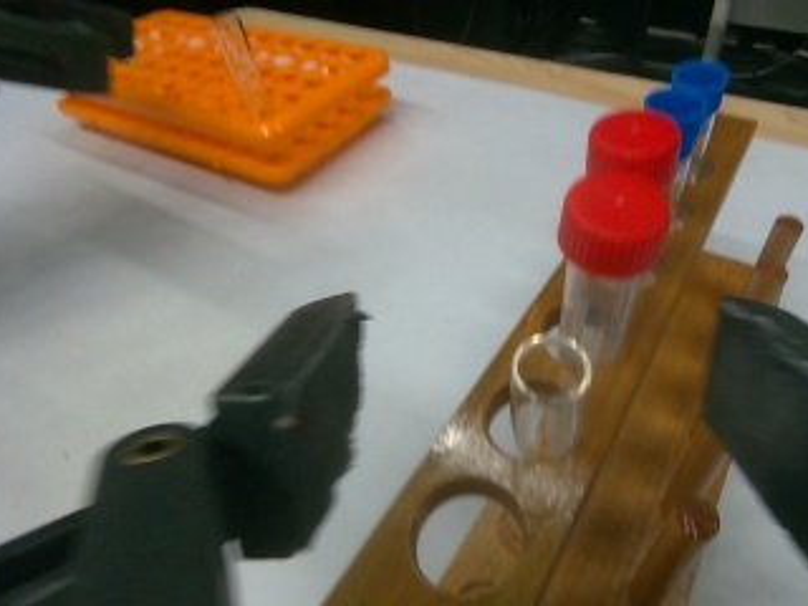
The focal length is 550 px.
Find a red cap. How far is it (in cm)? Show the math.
Position in the image: (614, 210)
Edge pixels: (564, 211), (665, 237)
Span in pixels = sqrt((665 - 564)**2 + (237 - 211)**2) = 104 px
Real span ~ 1.9 cm
Distance = focal length * real span / span in pixels = 550 * 1.9 / 104 = 10.0 cm
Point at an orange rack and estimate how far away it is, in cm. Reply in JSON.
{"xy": [172, 107], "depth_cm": 34.1}
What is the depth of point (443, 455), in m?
0.12
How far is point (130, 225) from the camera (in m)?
0.33
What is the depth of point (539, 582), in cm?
10.2
